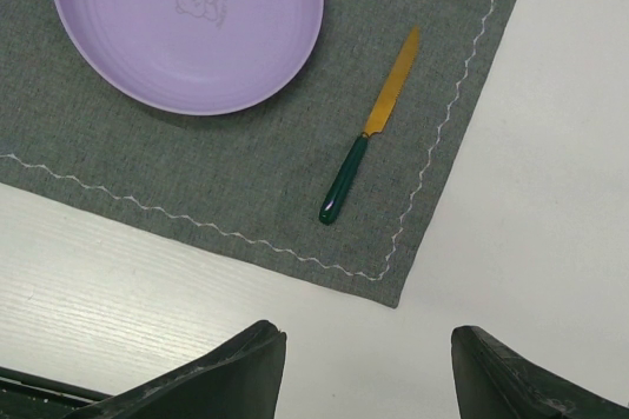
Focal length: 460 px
Question: Euclidean distance, fingertips → the green-handled knife?
Answer: 31.4 cm

Question: Horizontal alignment with the placemat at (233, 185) requires moving which way, left or right?
Answer: left

Question: How far must the arm move sideways so the gripper is aligned with the purple plate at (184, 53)?
Answer: left by 15.2 cm

Question: How far forward until the jaws are level with the purple plate?
Answer: 29.4 cm

